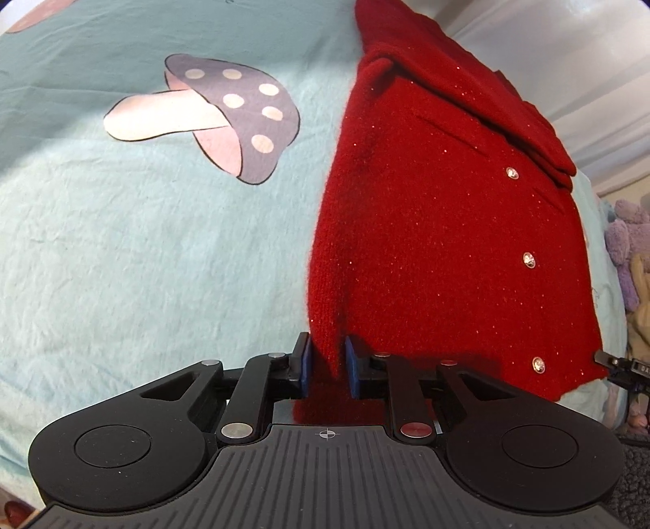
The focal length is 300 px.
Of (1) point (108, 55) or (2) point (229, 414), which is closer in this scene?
(2) point (229, 414)

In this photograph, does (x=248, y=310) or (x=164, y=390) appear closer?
(x=164, y=390)

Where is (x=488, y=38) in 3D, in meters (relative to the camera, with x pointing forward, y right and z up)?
(0.430, 0.333, 0.484)

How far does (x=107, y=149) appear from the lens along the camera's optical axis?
0.454 ft

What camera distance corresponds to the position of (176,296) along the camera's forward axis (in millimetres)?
138

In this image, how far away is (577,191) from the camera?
479 mm

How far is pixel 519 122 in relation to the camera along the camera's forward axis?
337 millimetres

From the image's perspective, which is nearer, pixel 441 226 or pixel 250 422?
pixel 250 422

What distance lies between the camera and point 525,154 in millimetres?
341

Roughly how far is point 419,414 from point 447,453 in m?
0.015

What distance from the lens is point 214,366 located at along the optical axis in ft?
0.297

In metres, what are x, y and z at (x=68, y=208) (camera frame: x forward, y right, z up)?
(0.121, -0.143, 0.035)

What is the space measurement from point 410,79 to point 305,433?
0.340m

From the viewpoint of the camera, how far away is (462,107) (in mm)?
299

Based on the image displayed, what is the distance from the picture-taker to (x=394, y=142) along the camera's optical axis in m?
0.227

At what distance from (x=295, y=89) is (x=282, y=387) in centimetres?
21.6

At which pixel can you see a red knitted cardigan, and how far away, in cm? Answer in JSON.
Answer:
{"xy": [439, 227], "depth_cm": 21.4}

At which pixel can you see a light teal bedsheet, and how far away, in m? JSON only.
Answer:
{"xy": [121, 260], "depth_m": 0.130}

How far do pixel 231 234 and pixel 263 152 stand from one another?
60mm
